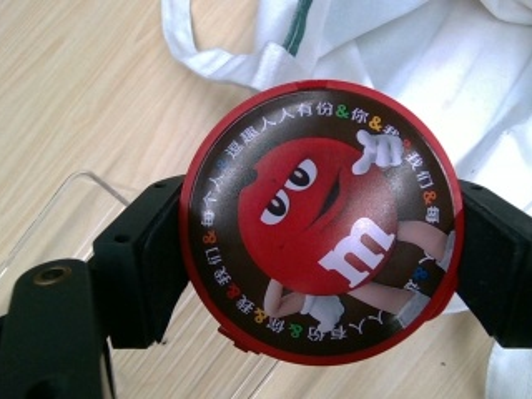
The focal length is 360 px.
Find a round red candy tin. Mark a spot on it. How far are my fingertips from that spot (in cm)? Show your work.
Where the fingertips would meet: at (323, 206), depth ≈ 11.2 cm
Round red candy tin: at (321, 203), depth ≈ 7.7 cm
Forward = object depth - fingertip depth = 7.7 - 11.2 = -3.5 cm
Right of the fingertips ≈ -0.3 cm
Down from the fingertips ≈ -0.1 cm
Straight-line distance = √(forward² + right² + down²) = √((-3.5)² + (-0.3)² + (-0.1)²) = 3.5 cm
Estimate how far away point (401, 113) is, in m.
0.07
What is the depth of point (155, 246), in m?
0.07
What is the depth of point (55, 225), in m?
0.28
